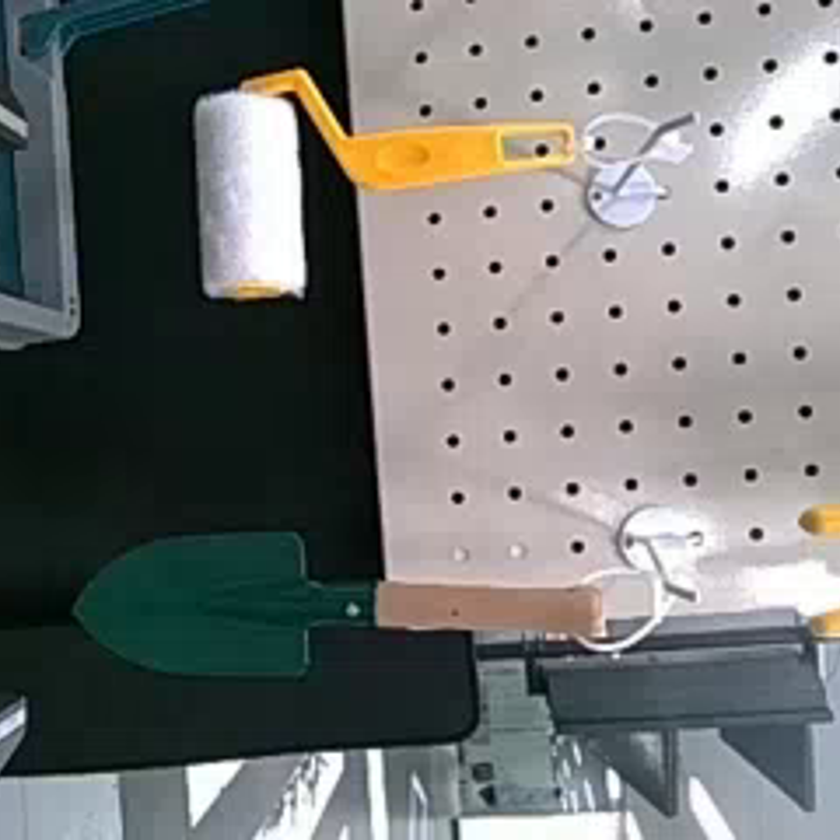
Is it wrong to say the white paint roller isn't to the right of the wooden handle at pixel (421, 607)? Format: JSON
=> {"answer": "no"}
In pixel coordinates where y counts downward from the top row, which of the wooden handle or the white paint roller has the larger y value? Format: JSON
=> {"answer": "the wooden handle"}
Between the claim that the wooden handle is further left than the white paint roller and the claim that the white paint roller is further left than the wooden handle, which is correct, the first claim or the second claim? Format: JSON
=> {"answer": "the second claim"}
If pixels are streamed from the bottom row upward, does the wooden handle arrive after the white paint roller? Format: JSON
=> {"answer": "no"}
